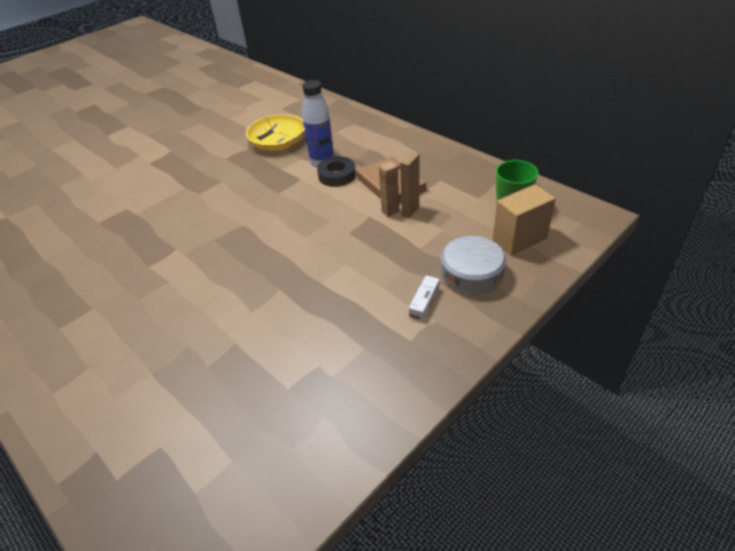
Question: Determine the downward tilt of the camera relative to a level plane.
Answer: 44 deg.

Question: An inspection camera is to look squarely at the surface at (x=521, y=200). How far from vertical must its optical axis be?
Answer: 0 deg.

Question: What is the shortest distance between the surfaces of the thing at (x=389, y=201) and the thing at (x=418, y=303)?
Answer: 15.7cm.

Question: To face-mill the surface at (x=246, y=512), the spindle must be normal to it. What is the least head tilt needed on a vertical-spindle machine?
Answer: 0 deg.

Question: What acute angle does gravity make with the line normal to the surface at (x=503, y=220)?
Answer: 90 deg.

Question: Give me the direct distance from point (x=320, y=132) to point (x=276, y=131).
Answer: 17.4cm.

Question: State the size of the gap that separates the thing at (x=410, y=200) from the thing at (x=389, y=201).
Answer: 0.7cm.

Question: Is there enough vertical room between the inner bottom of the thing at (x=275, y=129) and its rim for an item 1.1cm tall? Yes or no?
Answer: Yes.

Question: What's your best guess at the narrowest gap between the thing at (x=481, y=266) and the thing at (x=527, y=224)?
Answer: 2.3cm.

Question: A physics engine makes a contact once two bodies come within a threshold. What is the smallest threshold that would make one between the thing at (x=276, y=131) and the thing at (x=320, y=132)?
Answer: 3.6cm.

